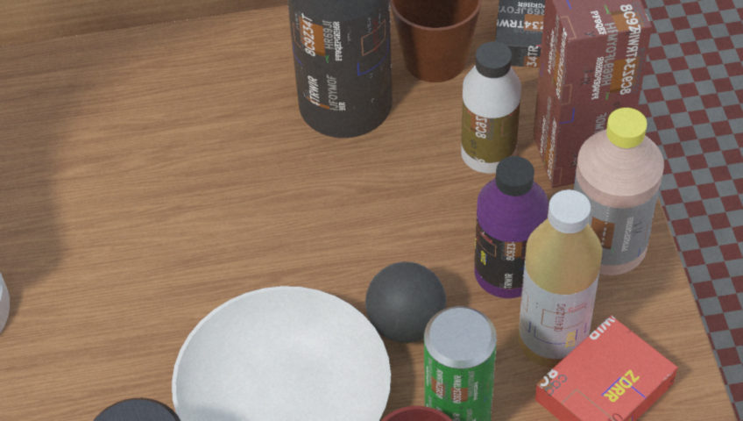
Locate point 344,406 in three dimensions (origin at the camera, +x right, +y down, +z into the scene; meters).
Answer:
(-0.022, 0.158, 1.211)

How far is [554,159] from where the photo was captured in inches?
51.52

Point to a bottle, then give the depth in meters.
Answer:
(490, 109), 1.280 meters

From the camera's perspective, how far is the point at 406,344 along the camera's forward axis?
1.25 m

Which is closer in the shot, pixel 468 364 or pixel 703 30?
pixel 468 364

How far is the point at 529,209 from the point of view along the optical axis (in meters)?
1.19

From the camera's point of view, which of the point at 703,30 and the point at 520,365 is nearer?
the point at 520,365

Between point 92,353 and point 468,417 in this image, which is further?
point 92,353

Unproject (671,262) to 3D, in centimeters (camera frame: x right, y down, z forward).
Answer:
(25.7, 4.5, 129.0)

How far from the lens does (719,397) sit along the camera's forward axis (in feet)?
3.98

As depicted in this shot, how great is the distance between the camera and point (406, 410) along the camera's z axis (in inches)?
44.23

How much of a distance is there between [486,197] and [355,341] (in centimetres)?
15.9

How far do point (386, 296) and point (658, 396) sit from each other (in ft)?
0.76

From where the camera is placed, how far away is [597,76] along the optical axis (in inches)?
48.27

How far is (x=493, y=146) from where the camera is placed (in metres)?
1.32

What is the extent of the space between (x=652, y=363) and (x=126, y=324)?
43.7 cm

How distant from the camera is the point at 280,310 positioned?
1.24 m

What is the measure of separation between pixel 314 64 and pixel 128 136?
202 millimetres
